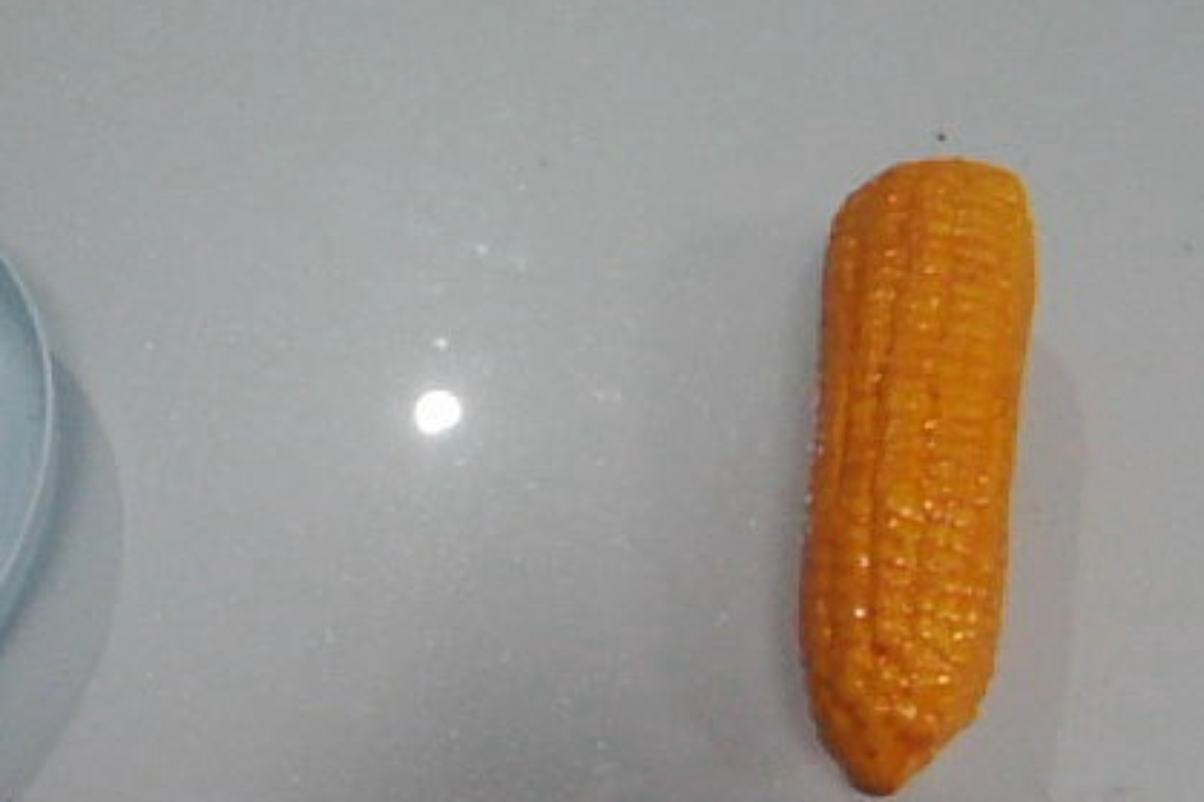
Query: I'm about to grab the corn. How wide is it in metres?
Result: 0.037 m
Query: Find the depth of the corn. I need it in metres.
Result: 0.284 m
Query: How long is it, the corn in metres?
Result: 0.129 m
